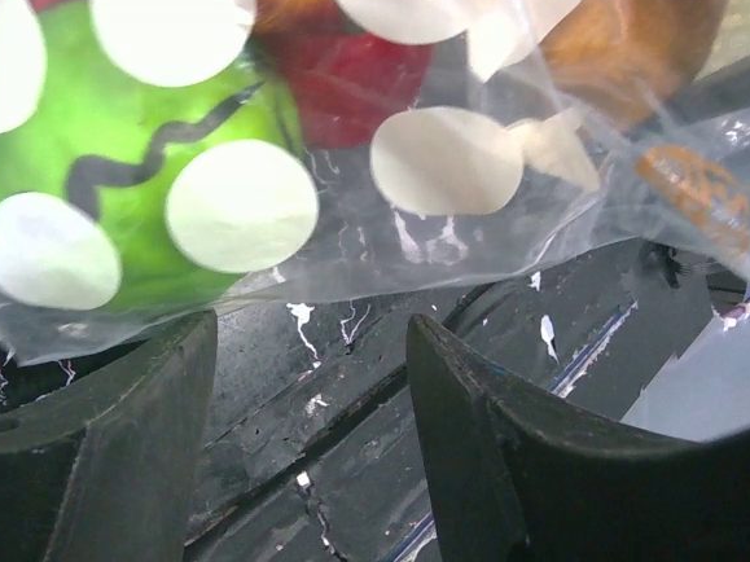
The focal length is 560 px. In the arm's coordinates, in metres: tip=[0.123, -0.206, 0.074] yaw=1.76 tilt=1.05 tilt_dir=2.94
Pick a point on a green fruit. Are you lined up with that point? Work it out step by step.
Green fruit: pixel (100, 114)
Spot straight below the gripper: (213, 313)
Gap right in the image ≈ -0.060 m
Gap up in the image ≈ 0.040 m
Image right, in the arm's axes = (cos(yaw), sin(yaw)) = (cos(1.76), sin(1.76)) = (-0.188, 0.982)
Image up, in the arm's axes = (-sin(yaw), cos(yaw)) = (-0.982, -0.188)
Move = gap right × image right + gap up × image up = -0.060 × (-0.188, 0.982) + 0.040 × (-0.982, -0.188) = (-0.028, -0.066) m
Goal = tip + move = (0.123, -0.206) + (-0.028, -0.066) = (0.095, -0.272) m
Distance to move = √((-0.028)² + (-0.066)²) = 0.072 m
Lined up (within 0.02 m)? 0.072 ≥ 0.02, so no
